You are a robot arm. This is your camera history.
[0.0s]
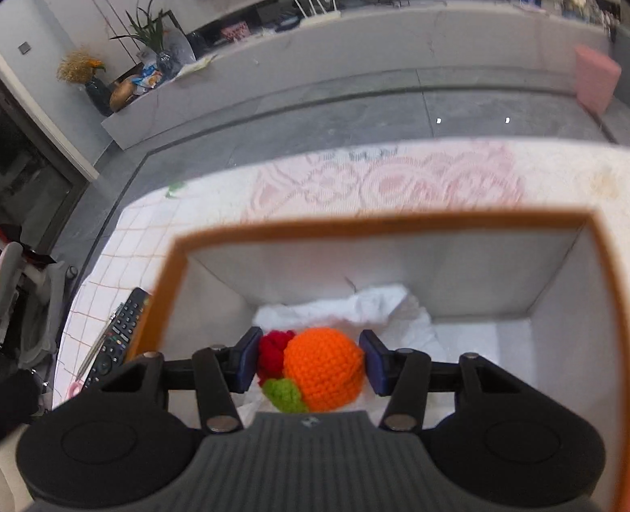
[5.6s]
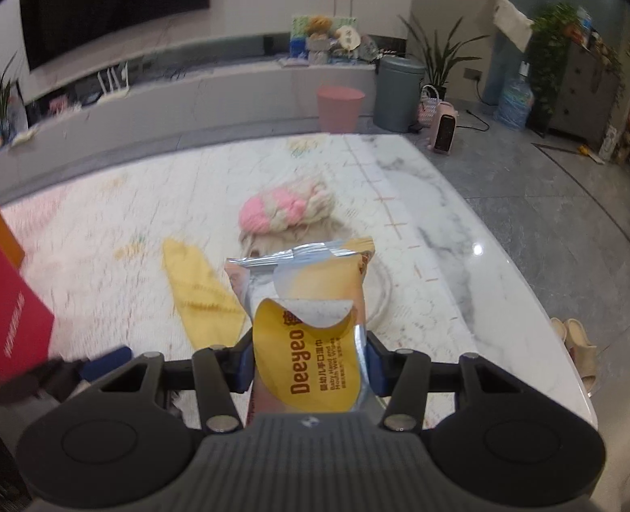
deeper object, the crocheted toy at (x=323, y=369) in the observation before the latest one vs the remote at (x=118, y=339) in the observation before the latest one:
the remote
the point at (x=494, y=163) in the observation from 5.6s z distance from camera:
130.2 cm
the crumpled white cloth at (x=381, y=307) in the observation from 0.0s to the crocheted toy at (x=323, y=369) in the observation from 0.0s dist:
6.6 cm
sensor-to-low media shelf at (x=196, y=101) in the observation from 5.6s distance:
130.6 cm
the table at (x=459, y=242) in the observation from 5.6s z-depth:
31.7 cm
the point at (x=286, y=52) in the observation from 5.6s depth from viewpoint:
146.0 cm
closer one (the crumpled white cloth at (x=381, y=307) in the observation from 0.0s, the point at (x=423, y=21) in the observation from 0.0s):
the crumpled white cloth at (x=381, y=307) in the observation from 0.0s
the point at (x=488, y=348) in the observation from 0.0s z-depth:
15.6 cm
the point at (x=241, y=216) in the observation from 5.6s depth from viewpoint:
28.4 cm
